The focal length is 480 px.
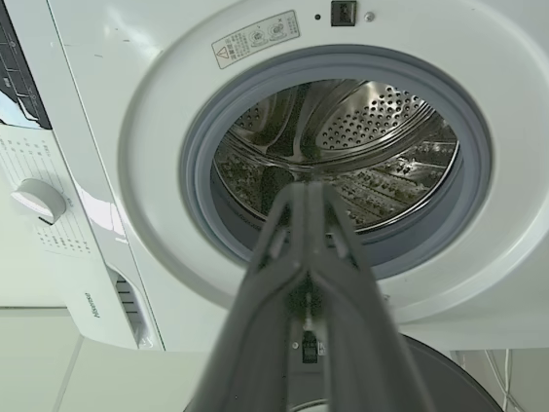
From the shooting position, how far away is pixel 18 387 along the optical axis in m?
1.284

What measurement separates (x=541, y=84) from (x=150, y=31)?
1.197ft

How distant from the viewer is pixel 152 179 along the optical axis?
21.17 inches

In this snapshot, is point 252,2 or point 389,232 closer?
point 252,2

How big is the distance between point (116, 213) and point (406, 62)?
1.173ft

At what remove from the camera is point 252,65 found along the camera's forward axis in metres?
0.445

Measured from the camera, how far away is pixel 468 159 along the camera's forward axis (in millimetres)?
508

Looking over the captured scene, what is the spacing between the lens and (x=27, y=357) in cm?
134.8

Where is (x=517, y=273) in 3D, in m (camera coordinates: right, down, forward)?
(0.308, 0.086, 0.606)

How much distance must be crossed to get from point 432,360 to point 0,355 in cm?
121.4

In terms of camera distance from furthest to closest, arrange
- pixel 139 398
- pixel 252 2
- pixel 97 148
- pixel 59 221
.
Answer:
pixel 139 398 → pixel 59 221 → pixel 97 148 → pixel 252 2

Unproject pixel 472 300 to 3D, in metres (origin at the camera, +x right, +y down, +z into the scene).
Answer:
(0.266, 0.127, 0.649)

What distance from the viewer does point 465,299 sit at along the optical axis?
0.648 meters

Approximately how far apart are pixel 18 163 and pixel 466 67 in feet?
1.546

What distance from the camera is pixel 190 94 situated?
467 mm

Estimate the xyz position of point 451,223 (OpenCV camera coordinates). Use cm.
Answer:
(21.3, 2.1, 58.0)

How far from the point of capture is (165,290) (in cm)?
64.9

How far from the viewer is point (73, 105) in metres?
0.466

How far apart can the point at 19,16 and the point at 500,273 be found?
1.969ft

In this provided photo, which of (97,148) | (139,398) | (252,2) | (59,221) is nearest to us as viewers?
(252,2)

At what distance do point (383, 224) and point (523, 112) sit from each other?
26.7 centimetres
